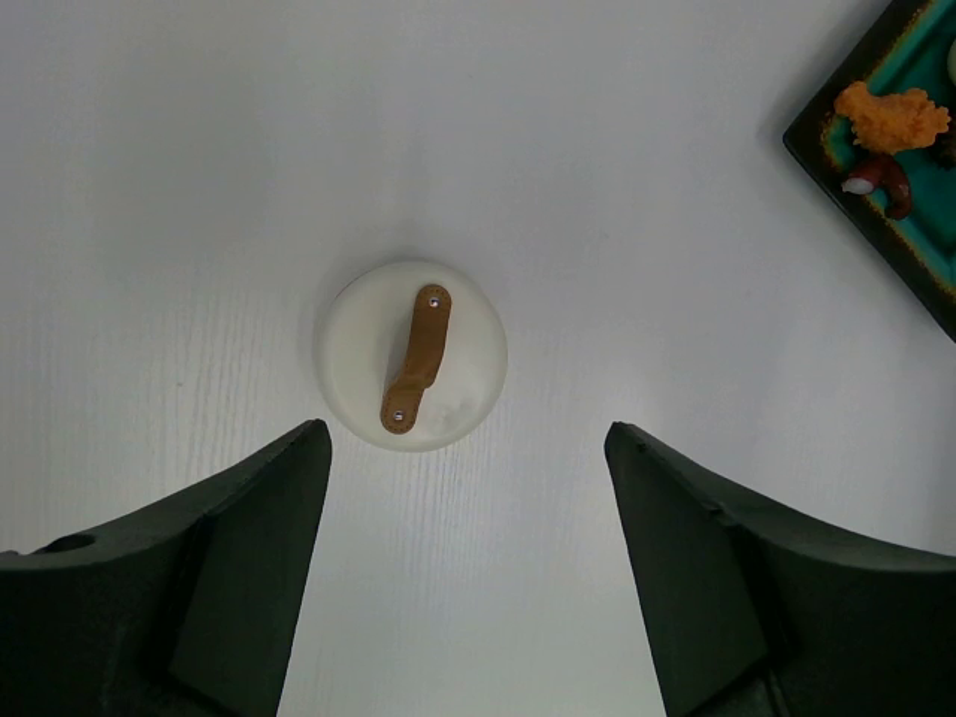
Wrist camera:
Give the straight-line distance between the lid near (463, 338) and the tool tip. About 18 cm straight-line.
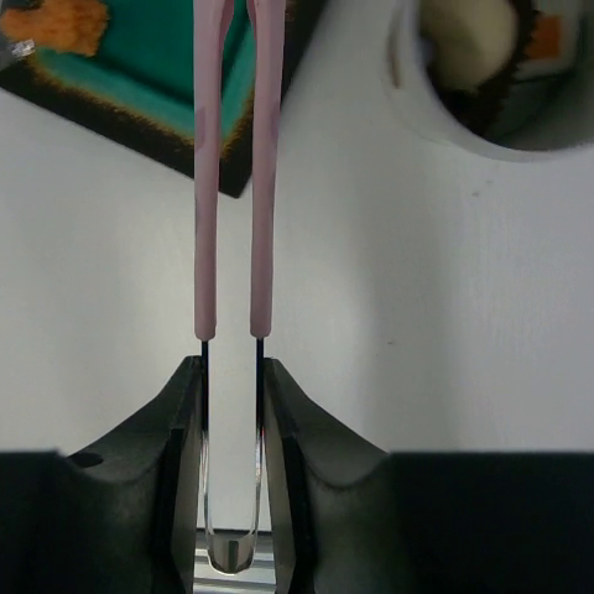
Give the straight-line distance between the black tray near (147, 118) and the tool tip. About 25 cm straight-line.
